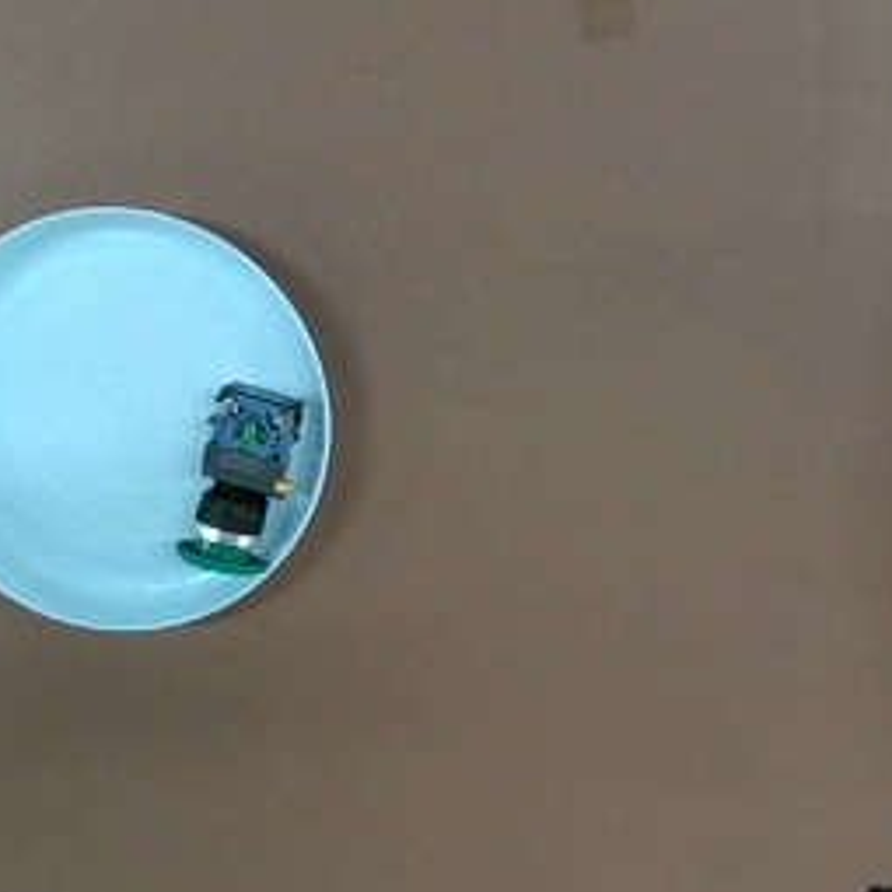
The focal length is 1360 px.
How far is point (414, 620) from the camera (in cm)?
61.1
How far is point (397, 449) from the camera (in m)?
0.60
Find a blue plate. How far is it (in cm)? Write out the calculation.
Position in the image: (22, 459)
Opposite edges: (118, 208), (118, 631)
Apparent size = 631 - 208 = 423 px
Real size ≈ 18.5 cm
Depth = focal length * real size / apparent size = 1360 * 18.5 / 423 = 59.5 cm
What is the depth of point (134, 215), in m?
0.57
